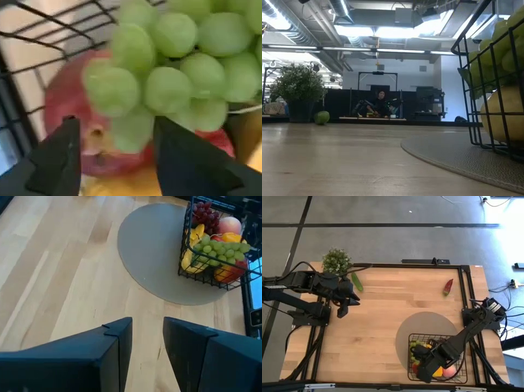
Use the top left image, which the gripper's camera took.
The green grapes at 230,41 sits 4 in from the camera.
